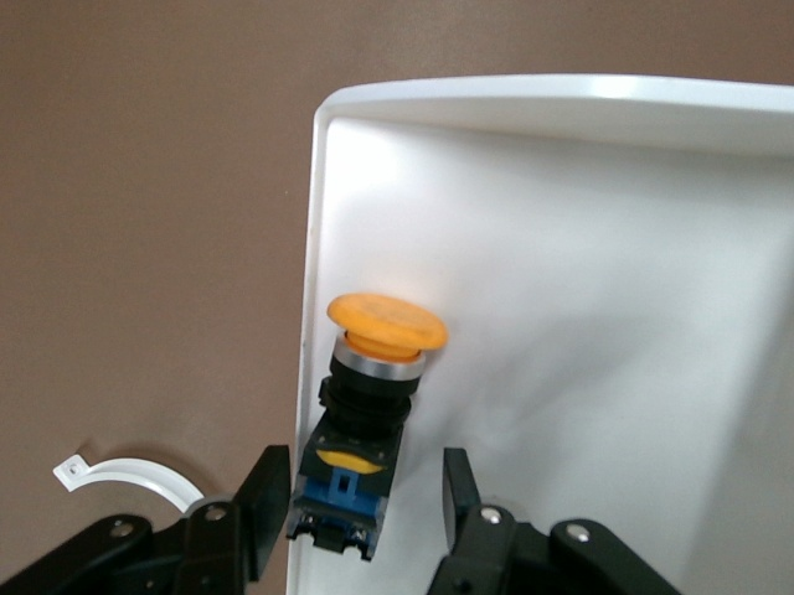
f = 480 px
The left-right offset of the button near 374,360 with respect to the end effector is 0.3 cm to the right.
